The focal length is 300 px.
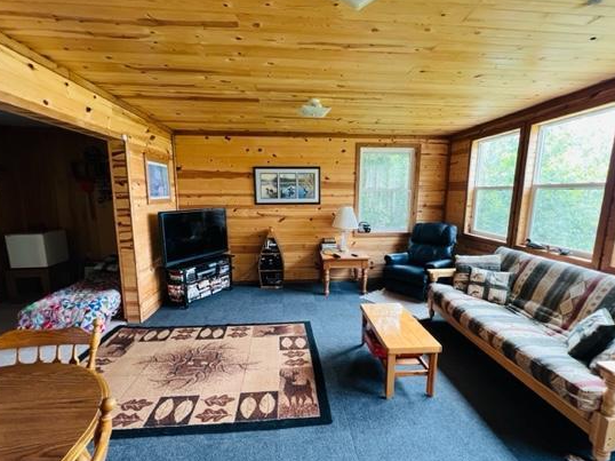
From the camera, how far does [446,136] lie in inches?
188

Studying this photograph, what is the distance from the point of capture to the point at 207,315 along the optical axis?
3.56m

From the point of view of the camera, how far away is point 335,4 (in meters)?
1.56

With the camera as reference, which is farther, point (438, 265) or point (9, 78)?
point (438, 265)

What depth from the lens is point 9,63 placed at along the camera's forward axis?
1885 millimetres

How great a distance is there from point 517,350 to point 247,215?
374 centimetres

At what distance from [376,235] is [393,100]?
2276 mm

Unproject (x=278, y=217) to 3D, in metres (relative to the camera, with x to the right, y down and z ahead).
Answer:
(-0.45, -0.18, 4.72)

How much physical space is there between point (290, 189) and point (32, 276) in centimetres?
363

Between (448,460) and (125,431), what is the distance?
189 cm

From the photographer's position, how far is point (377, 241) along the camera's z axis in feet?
16.0

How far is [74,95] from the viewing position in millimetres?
2440

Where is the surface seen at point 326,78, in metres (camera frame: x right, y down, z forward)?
(0.16, -1.23, 2.50)

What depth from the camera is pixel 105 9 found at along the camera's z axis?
1600 mm

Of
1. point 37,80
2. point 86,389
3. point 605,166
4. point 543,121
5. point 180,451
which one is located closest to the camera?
point 86,389

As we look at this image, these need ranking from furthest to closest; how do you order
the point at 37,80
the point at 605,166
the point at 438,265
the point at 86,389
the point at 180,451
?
the point at 438,265 > the point at 605,166 > the point at 37,80 > the point at 180,451 > the point at 86,389

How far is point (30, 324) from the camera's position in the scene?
2943 millimetres

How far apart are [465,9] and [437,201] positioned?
363 cm

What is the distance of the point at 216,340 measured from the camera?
115 inches

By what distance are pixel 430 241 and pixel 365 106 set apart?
7.25 feet

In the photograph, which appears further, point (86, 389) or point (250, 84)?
point (250, 84)

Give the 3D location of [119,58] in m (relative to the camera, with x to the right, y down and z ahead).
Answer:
(-1.29, -1.17, 2.15)

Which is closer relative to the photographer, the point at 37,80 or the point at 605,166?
the point at 37,80
